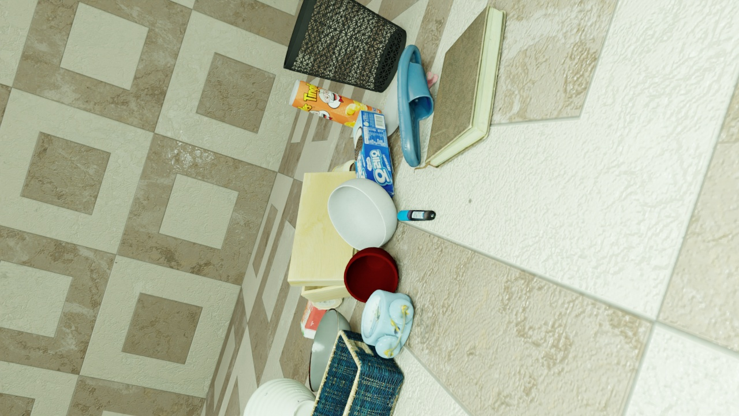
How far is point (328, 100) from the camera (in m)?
1.218
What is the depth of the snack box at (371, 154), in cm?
106.8
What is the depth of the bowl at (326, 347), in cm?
96.3
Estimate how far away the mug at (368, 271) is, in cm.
88.2
